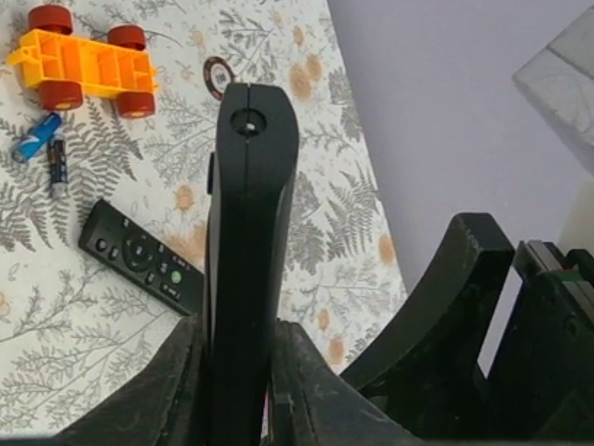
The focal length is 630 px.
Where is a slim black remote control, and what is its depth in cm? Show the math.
Location: (117, 241)
Edges: (132, 280), (158, 241)
Apparent span = sqrt((158 - 132)^2 + (280 - 241)^2) = 47 px
True span ≈ 3.5 cm
Distance from the camera = focal length * true span / apparent span = 630 * 3.5 / 47 = 46.9 cm
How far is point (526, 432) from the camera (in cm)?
16.2
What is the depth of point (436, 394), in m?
0.19
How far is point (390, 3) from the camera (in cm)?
72.3
